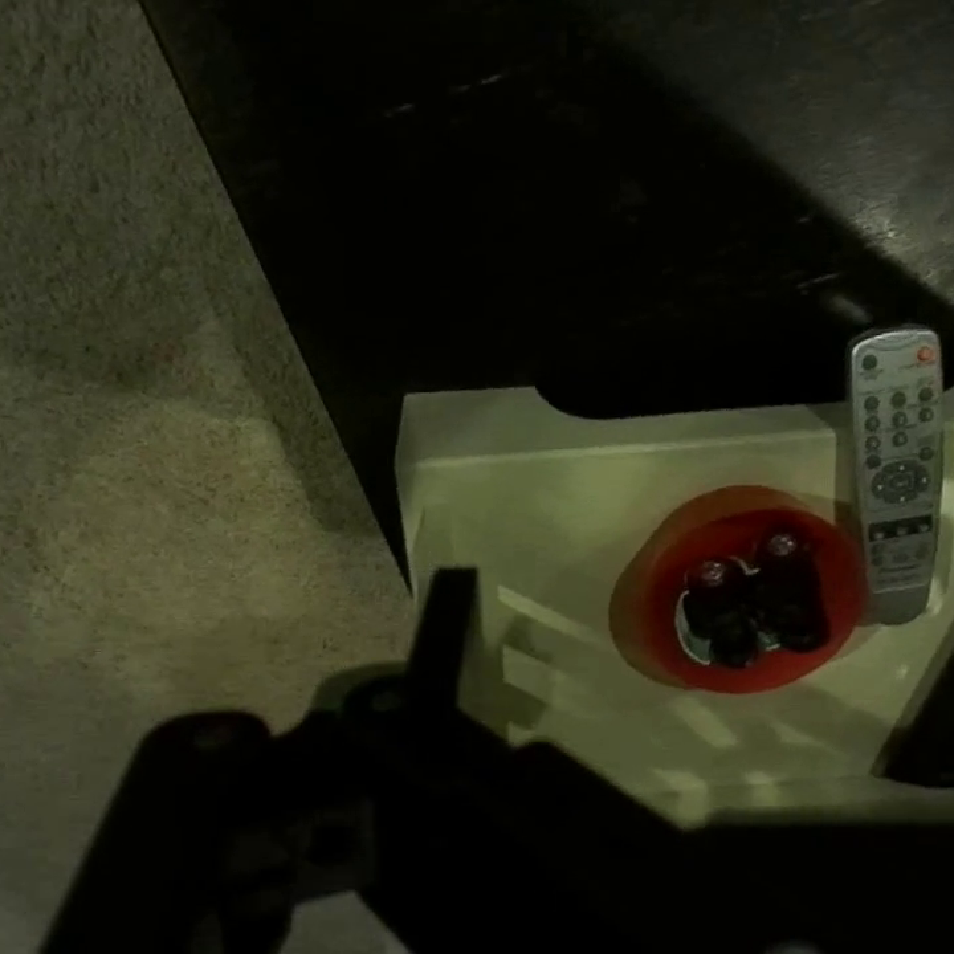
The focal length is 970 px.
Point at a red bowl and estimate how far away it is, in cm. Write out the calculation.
Pixel: (834, 571)
Endpoints: (682, 686), (804, 504)
Apparent span = √((804 − 682)² + (686 − 504)²) = 219 px
True span ≈ 12.1 cm
Distance = focal length × true span ÷ apparent span = 970 × 12.1 ÷ 219 = 53.6 cm
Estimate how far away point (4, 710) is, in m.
1.191
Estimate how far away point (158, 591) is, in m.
1.122
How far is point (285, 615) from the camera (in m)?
1.155
